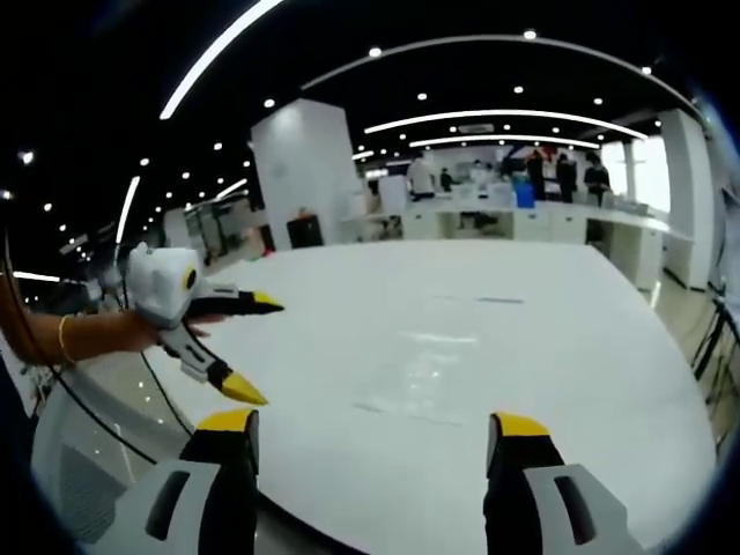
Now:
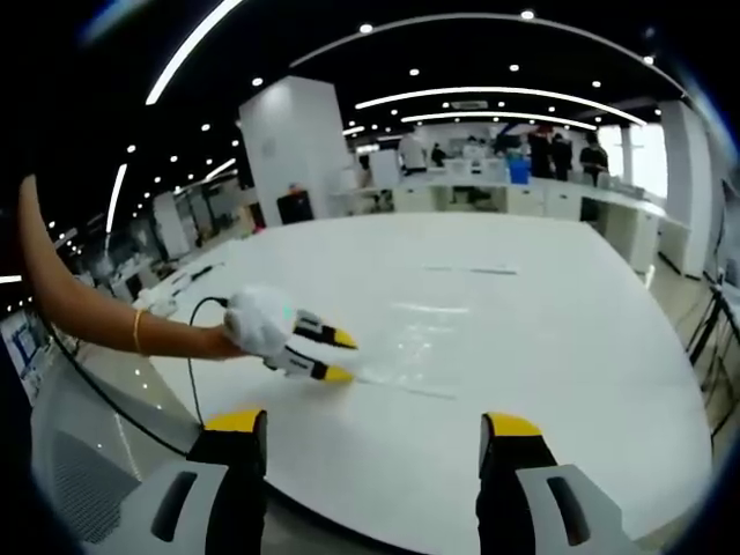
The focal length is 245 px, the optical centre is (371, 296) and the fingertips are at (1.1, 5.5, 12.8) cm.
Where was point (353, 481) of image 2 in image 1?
[355, 502]
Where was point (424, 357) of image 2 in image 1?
[431, 386]
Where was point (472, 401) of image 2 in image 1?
[478, 424]
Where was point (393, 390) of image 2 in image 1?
[400, 417]
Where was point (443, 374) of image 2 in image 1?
[449, 401]
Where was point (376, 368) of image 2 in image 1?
[382, 396]
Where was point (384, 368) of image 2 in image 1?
[390, 396]
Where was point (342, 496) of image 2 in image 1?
[344, 516]
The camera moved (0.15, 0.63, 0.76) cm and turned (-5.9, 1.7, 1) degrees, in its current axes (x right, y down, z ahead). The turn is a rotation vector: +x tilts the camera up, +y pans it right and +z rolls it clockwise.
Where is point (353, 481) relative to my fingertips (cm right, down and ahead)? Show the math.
Match in image 1: (355, 502)
Lens distortion: too large to triangulate
Estimated depth ≈ 21.8 cm
Right of the camera ≈ -2.1 cm
Down from the camera ≈ 20.9 cm
Offset = (right, down, depth) − fingertips = (-2.1, 20.9, 21.8) − (1.1, 5.5, 12.8) = (-3.2, 15.4, 9.0) cm
Would the fingertips close on that exact spot? no
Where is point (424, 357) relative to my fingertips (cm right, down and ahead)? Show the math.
Match in image 1: (431, 386)
Lens distortion: small
Corrected for the turn = (431, 386) rotated by (5.9, -1.7, -1) degrees = (423, 357)
Parallax in x = 423 − 424 = -1 px, too small to triangulate
Estimated depth ≈ 36.9 cm
Right of the camera ≈ 8.4 cm
Down from the camera ≈ 9.6 cm
Offset = (right, down, depth) − fingertips = (8.4, 9.6, 36.9) − (1.1, 5.5, 12.8) = (7.3, 4.1, 24.1) cm
Would the fingertips close on that exact spot? no
